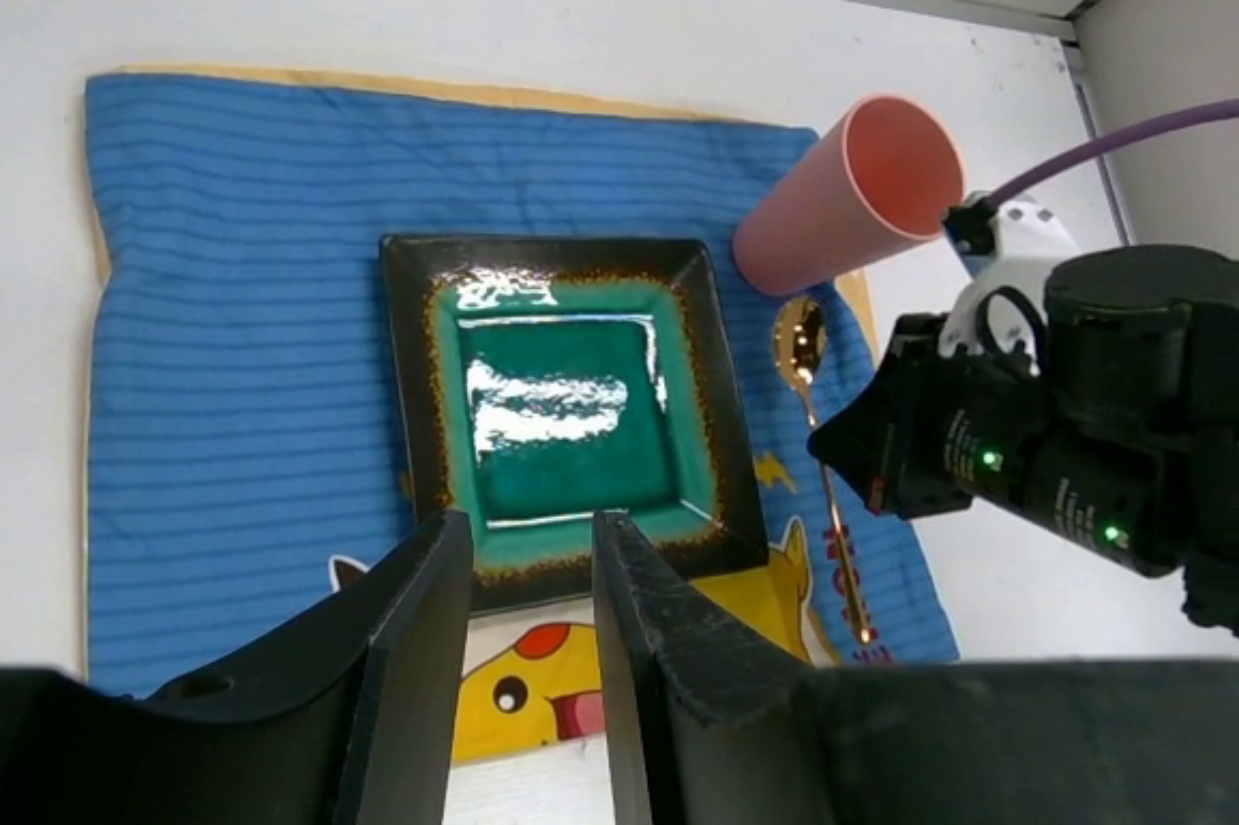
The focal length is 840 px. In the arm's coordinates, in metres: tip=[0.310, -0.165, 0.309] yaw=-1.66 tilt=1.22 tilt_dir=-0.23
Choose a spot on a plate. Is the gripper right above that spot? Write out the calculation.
Plate: pixel (564, 369)
Where the gripper would land: (342, 634)
Error right in the image ≈ 0.114 m
Error up in the image ≈ 0.151 m
Image right, in the arm's axes = (cos(yaw), sin(yaw)) = (cos(-1.66), sin(-1.66)) = (-0.089, -0.996)
Image up, in the arm's axes = (-sin(yaw), cos(yaw)) = (0.996, -0.089)
Move = error right × image right + error up × image up = 0.114 × (-0.089, -0.996) + 0.151 × (0.996, -0.089) = (0.140, -0.127) m
Goal = tip + move = (0.310, -0.165) + (0.140, -0.127) = (0.450, -0.292) m
Length of the move = √(0.140² + (-0.127)²) = 0.189 m
Lined up (within 0.02 m)? 0.189 ≥ 0.02, so no
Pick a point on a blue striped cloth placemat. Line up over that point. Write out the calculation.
Blue striped cloth placemat: pixel (245, 455)
Where the gripper would land: (342, 634)
Error right in the image ≈ -0.054 m
Error up in the image ≈ 0.086 m
Image right, in the arm's axes = (cos(yaw), sin(yaw)) = (cos(-1.66), sin(-1.66)) = (-0.089, -0.996)
Image up, in the arm's axes = (-sin(yaw), cos(yaw)) = (0.996, -0.089)
Move = error right × image right + error up × image up = -0.054 × (-0.089, -0.996) + 0.086 × (0.996, -0.089) = (0.090, 0.046) m
Goal = tip + move = (0.310, -0.165) + (0.090, 0.046) = (0.400, -0.119) m
Length of the move = √(0.090² + 0.046²) = 0.101 m
Lined up to begin with (within 0.02 m)? 0.101 ≥ 0.02, so no
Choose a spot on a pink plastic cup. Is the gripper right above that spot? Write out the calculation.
Pink plastic cup: pixel (802, 219)
Where the gripper would land: (342, 634)
Error right in the image ≈ 0.234 m
Error up in the image ≈ 0.232 m
Image right, in the arm's axes = (cos(yaw), sin(yaw)) = (cos(-1.66), sin(-1.66)) = (-0.089, -0.996)
Image up, in the arm's axes = (-sin(yaw), cos(yaw)) = (0.996, -0.089)
Move = error right × image right + error up × image up = 0.234 × (-0.089, -0.996) + 0.232 × (0.996, -0.089) = (0.210, -0.254) m
Goal = tip + move = (0.310, -0.165) + (0.210, -0.254) = (0.520, -0.419) m
Length of the move = √(0.210² + (-0.254)²) = 0.330 m
Lined up (within 0.02 m)? 0.330 ≥ 0.02, so no
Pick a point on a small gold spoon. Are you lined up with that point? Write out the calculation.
Small gold spoon: pixel (798, 331)
Where the gripper would land: (342, 634)
Error right in the image ≈ 0.249 m
Error up in the image ≈ 0.178 m
Image right, in the arm's axes = (cos(yaw), sin(yaw)) = (cos(-1.66), sin(-1.66)) = (-0.089, -0.996)
Image up, in the arm's axes = (-sin(yaw), cos(yaw)) = (0.996, -0.089)
Move = error right × image right + error up × image up = 0.249 × (-0.089, -0.996) + 0.178 × (0.996, -0.089) = (0.155, -0.264) m
Goal = tip + move = (0.310, -0.165) + (0.155, -0.264) = (0.465, -0.429) m
Length of the move = √(0.155² + (-0.264)²) = 0.306 m
Lined up (within 0.02 m)? 0.306 ≥ 0.02, so no
